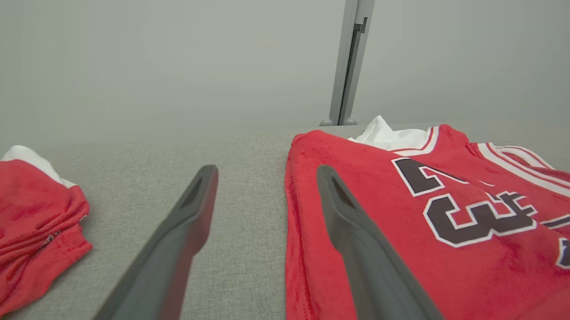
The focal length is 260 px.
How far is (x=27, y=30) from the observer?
20.10 inches

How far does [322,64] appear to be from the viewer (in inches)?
25.68

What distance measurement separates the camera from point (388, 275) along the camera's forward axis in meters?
0.063

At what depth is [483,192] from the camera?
0.231 meters

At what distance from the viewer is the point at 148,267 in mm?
63

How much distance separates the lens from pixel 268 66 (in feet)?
2.077

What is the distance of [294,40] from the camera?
0.610m

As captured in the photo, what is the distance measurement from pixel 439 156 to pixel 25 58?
2.726 feet

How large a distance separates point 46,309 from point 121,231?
0.074m

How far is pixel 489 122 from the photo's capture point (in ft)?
1.560

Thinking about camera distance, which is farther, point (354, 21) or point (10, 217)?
point (354, 21)

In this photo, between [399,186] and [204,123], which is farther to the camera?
[204,123]

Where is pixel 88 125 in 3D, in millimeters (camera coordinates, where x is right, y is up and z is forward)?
(-507, 89, 647)

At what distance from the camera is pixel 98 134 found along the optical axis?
0.664m

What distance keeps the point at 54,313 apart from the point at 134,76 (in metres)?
0.564

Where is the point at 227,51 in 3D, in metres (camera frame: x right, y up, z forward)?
(-0.132, 0.253, 0.601)

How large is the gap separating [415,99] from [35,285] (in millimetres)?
834

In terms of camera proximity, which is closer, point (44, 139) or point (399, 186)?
point (399, 186)

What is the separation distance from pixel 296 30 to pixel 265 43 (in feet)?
0.255

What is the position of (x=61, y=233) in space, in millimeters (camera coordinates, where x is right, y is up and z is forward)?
(-179, -60, 200)

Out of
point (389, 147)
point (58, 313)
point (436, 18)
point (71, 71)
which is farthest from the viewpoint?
point (436, 18)

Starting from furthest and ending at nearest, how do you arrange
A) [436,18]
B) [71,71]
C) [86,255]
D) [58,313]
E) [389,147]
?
[436,18] > [71,71] > [389,147] > [86,255] > [58,313]

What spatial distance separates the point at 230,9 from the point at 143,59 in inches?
9.04
